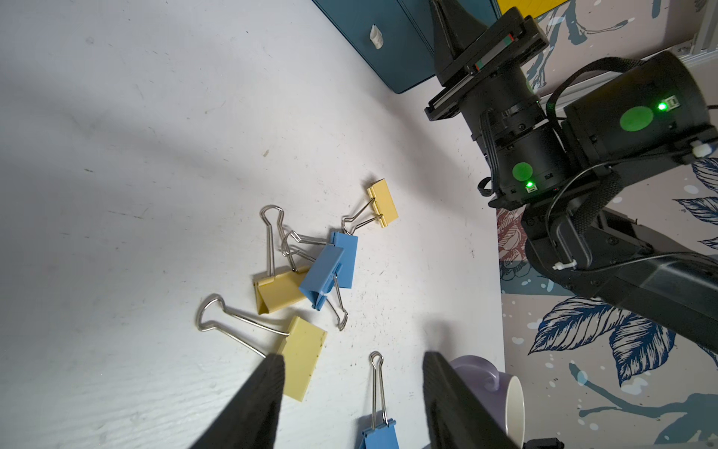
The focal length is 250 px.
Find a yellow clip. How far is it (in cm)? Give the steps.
Pixel: (385, 209)
Endpoints: (374, 183), (389, 222)
Size in pixels = √((389 − 374)² + (222 − 183)²) = 42 px
Actual size ≈ 5.1 cm
Depth = focal length × actual size / size in pixels = 250 × 5.1 / 42 = 30.4 cm
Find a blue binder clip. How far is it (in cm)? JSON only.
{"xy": [380, 434], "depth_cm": 26.3}
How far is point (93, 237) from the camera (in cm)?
14.1
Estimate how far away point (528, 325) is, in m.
0.670
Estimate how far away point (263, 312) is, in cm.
19.6
